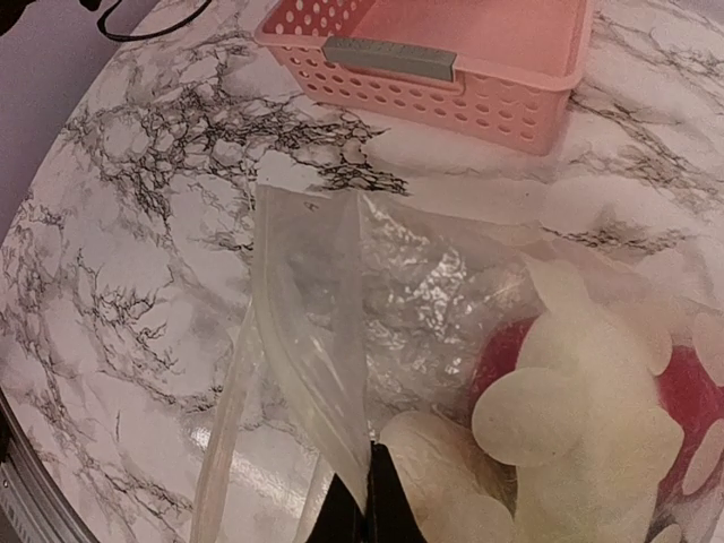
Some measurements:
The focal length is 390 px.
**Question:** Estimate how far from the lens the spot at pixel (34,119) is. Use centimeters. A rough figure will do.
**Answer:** roughly 45 centimeters

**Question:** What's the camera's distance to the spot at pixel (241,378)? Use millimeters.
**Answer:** roughly 248 millimeters

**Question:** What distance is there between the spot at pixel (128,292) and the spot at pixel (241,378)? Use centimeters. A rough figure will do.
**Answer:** roughly 14 centimeters

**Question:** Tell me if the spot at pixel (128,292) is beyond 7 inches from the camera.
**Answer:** yes

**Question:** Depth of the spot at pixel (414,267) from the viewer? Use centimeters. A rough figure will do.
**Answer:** roughly 25 centimeters

